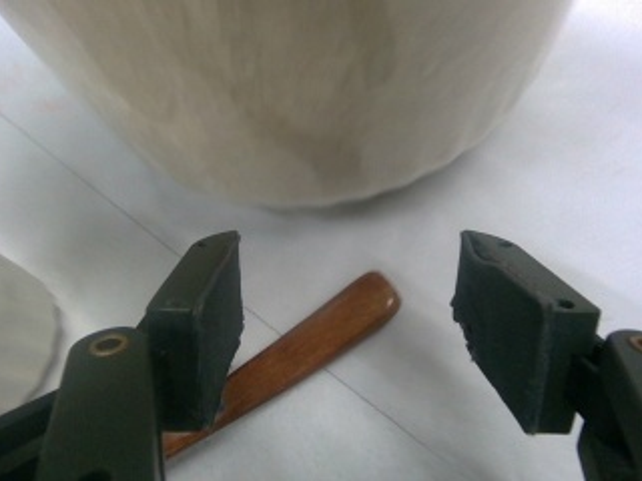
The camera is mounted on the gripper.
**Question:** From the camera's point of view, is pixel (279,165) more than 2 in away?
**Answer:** Yes

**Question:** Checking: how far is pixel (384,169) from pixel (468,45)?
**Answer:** 39 mm

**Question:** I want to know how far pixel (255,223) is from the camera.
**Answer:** 159 mm

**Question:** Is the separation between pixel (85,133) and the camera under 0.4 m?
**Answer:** Yes

